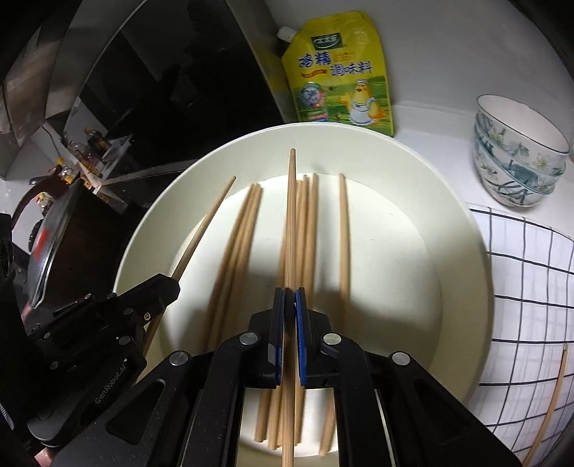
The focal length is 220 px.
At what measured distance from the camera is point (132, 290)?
0.396 feet

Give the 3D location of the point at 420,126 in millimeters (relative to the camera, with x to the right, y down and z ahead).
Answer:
(182, -162, 230)

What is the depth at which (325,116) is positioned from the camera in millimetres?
248

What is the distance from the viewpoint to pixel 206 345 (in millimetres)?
167

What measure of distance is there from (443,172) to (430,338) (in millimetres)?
189

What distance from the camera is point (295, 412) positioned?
0.12 metres

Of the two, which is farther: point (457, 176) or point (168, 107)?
point (168, 107)

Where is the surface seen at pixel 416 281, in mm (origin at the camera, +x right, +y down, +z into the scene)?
(94, 26, 141)

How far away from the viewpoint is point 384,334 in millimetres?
132

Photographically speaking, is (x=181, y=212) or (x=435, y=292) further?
(x=181, y=212)

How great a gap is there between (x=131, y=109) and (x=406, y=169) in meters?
0.44

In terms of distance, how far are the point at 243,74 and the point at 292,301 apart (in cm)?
23.2

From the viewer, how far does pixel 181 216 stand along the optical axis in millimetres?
222

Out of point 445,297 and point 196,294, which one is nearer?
point 445,297

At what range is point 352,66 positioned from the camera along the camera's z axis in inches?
7.42

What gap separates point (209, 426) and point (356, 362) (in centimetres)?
5.0

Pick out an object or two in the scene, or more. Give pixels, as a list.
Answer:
- checked cloth (520, 287)

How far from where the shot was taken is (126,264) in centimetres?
17.6
